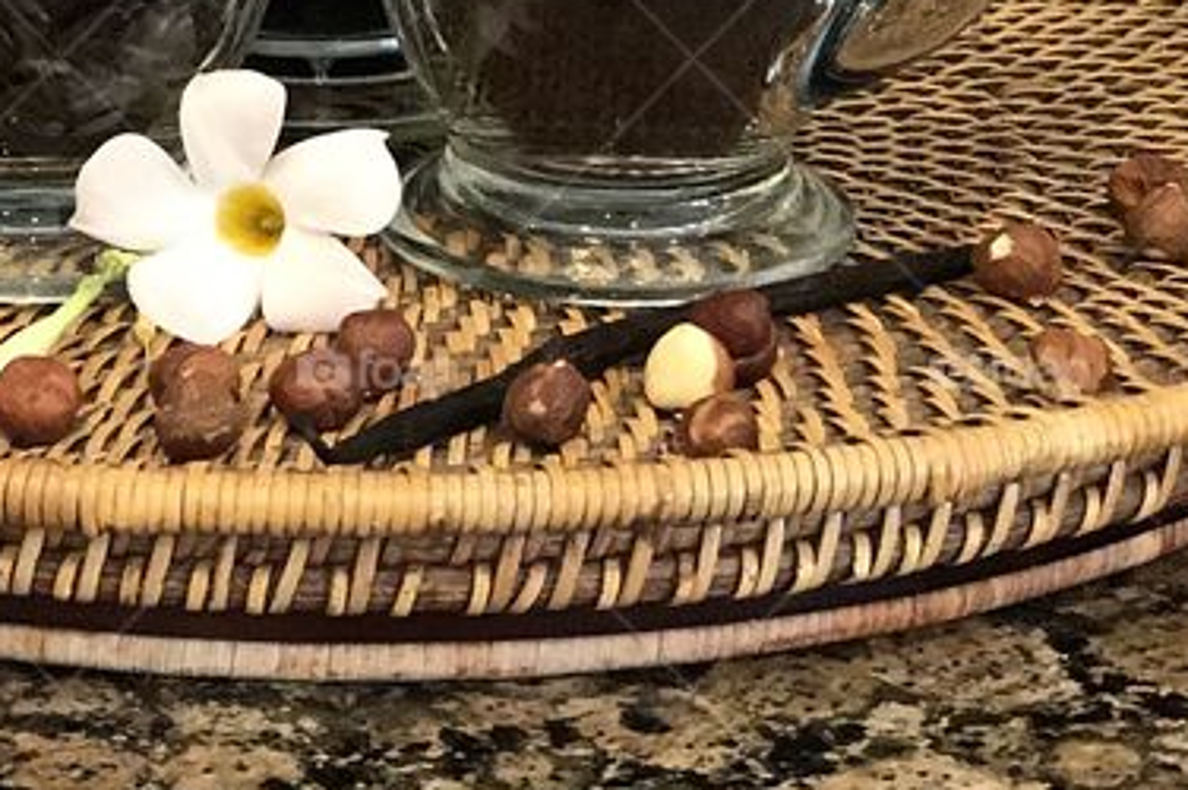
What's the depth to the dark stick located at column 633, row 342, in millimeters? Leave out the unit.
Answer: 788
